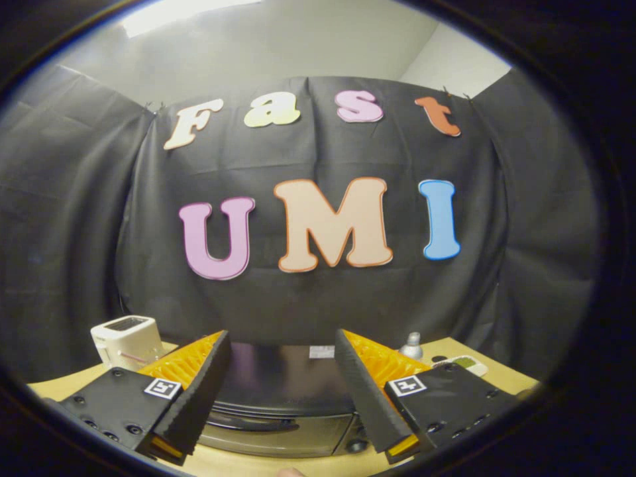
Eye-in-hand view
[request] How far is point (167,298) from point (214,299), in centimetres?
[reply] 21.8
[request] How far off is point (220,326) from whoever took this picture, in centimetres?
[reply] 63.0
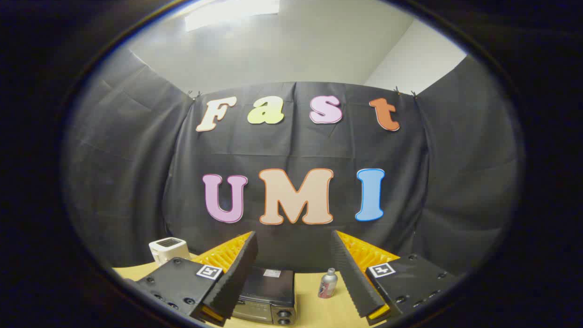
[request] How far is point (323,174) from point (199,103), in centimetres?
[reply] 114.1
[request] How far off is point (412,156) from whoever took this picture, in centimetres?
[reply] 67.9
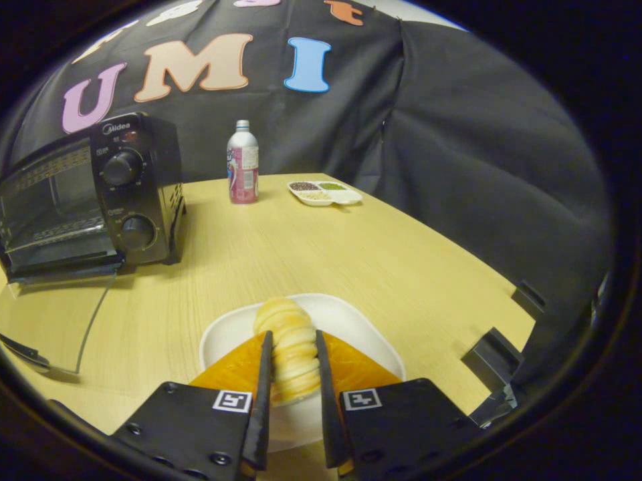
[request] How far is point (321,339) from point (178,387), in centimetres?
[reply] 9.4
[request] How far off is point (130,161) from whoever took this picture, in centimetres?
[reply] 13.0
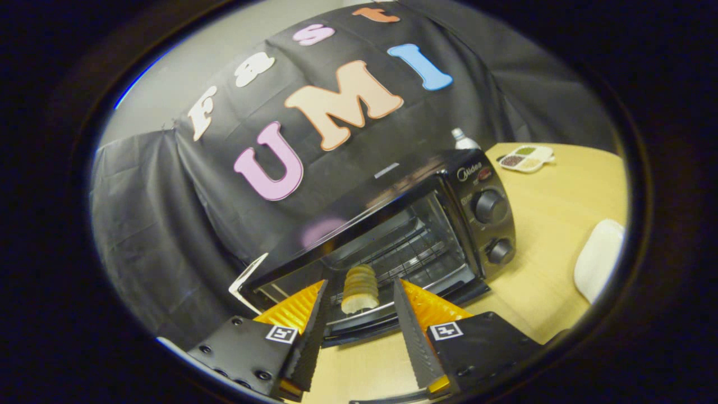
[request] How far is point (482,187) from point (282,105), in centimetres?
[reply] 73.0
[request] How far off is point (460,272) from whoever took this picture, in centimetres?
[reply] 21.6
